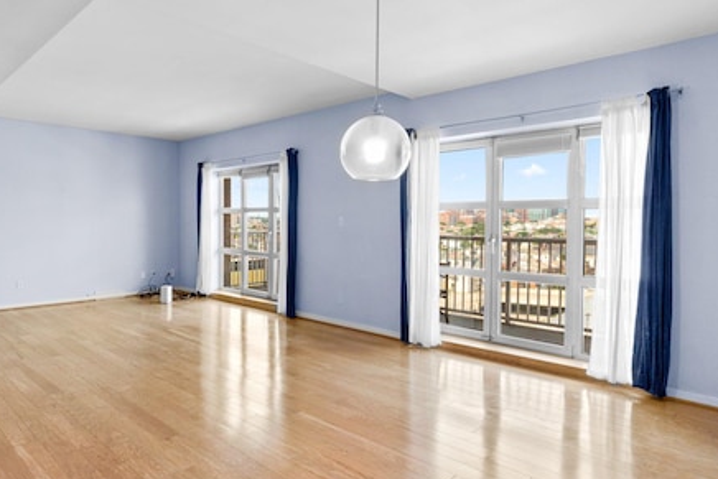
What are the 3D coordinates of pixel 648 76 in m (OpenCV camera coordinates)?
(2.25, -1.31, 3.94)

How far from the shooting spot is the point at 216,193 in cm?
786

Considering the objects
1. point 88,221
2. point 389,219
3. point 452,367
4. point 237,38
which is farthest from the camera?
point 88,221

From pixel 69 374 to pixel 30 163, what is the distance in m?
4.19

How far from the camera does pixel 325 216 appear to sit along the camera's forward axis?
612cm

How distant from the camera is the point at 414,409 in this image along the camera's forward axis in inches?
135

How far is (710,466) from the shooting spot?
2.88 metres

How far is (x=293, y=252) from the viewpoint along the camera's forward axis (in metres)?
6.36

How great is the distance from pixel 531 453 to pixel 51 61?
15.9 ft

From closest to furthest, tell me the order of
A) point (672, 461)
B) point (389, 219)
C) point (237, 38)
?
point (672, 461) → point (237, 38) → point (389, 219)

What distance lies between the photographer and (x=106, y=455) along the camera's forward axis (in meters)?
2.48

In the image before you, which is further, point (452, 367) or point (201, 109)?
point (201, 109)

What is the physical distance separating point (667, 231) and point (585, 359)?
1403 mm

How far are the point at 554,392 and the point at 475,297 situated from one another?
169cm

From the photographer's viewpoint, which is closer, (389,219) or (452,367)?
(452,367)

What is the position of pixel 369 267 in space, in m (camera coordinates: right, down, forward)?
(0.09, 0.33, 5.68)

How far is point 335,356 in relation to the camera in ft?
15.2

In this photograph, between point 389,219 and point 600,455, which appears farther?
point 389,219

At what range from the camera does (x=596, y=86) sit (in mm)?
4144

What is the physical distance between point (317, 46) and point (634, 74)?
2.59 metres

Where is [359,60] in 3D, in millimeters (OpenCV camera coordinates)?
(-11, -1494, 3762)

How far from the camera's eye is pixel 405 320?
17.3ft

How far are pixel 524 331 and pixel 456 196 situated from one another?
1.62 m
